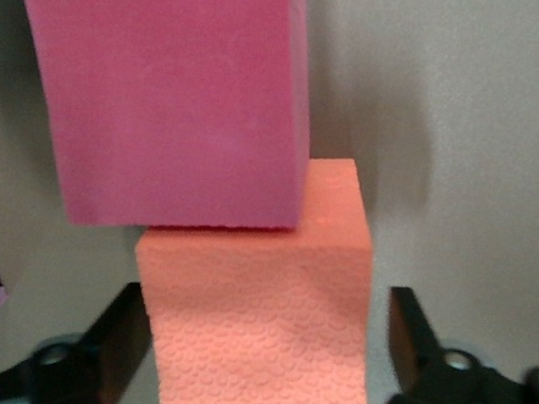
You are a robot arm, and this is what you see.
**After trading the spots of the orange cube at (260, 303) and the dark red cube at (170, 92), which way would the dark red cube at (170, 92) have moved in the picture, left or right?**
right

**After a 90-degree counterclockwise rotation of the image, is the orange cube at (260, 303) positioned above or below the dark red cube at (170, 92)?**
above

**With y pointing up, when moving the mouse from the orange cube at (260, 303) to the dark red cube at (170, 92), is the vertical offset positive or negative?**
positive

